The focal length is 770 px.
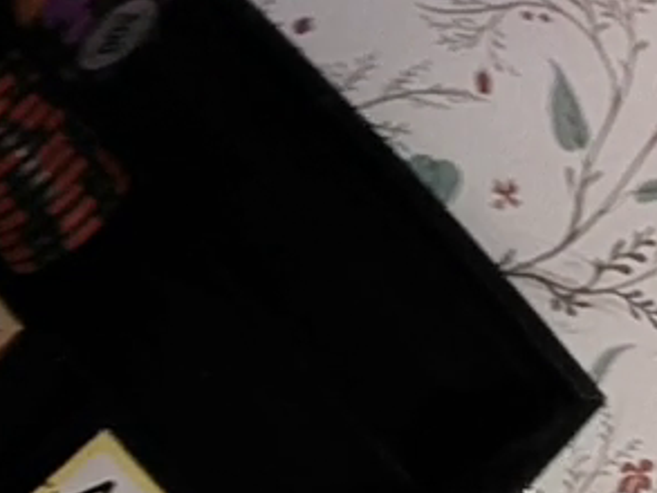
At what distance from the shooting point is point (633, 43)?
0.847ft

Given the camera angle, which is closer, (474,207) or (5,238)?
(5,238)

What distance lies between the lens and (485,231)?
0.235 m

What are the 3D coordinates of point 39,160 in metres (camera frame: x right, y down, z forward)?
(-0.070, -0.021, 0.176)

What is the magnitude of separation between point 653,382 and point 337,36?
153 millimetres

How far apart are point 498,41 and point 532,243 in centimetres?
6.9

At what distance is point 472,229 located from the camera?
0.769ft

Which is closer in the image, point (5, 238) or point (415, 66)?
point (5, 238)

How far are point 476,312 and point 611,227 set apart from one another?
0.232 ft

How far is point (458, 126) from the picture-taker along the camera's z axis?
240mm

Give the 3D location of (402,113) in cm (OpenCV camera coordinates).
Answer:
(2.3, -4.2, 23.8)

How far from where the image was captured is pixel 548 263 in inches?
9.32

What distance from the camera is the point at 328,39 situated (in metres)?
0.238

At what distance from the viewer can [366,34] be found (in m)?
0.241

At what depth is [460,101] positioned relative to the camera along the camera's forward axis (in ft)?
0.793

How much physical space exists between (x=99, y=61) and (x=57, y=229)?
0.058 metres

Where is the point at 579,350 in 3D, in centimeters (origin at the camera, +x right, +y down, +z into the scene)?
(8.0, 3.3, 23.4)

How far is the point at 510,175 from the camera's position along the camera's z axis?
24.0 centimetres

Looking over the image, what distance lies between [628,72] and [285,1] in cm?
12.3

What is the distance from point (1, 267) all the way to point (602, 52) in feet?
0.684

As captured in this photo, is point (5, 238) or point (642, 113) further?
point (642, 113)
